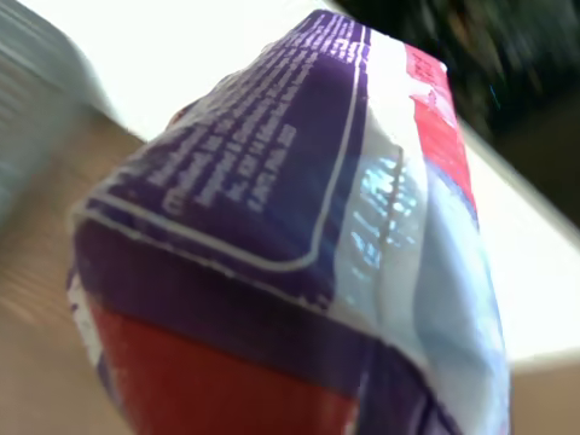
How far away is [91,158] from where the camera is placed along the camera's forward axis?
0.619m

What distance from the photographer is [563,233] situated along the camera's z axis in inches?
28.12

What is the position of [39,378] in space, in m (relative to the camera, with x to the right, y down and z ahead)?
(-0.302, 0.194, 0.464)

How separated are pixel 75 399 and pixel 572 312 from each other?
1.007m

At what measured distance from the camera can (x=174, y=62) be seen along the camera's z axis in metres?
0.571

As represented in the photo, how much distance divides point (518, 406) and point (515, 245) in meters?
0.494

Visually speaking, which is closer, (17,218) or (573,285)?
(17,218)

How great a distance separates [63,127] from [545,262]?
915mm

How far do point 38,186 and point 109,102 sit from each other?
0.187 meters

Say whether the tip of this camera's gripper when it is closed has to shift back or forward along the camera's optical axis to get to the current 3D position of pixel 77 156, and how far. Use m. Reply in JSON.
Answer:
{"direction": "forward", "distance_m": 0.513}

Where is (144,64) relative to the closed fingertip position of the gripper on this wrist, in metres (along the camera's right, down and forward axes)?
(-0.217, -0.263, 0.489)

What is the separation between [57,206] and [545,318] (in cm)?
105.3

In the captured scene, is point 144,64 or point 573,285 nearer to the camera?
point 144,64

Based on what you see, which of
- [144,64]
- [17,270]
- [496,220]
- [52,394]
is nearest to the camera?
[52,394]

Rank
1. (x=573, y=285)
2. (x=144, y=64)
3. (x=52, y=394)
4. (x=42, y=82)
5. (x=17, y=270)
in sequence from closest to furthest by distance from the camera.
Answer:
(x=52, y=394) → (x=17, y=270) → (x=144, y=64) → (x=42, y=82) → (x=573, y=285)

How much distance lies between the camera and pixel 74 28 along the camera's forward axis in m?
0.557

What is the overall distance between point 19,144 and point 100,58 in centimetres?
17.3

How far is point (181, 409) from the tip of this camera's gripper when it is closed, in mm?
46

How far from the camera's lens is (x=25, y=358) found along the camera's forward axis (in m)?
0.465

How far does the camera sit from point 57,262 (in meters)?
0.529

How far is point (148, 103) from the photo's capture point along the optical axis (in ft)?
2.091

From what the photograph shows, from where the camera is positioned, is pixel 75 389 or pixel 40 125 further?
pixel 40 125

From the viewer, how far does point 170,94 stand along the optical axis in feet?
2.020

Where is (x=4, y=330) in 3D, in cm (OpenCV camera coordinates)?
(-34.4, 13.6, 46.3)

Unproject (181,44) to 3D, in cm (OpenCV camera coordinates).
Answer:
(-15.2, -24.4, 54.7)

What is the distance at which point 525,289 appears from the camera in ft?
2.833

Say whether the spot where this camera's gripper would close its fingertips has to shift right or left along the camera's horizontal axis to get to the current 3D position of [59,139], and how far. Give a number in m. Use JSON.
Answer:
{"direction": "left", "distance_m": 0.355}
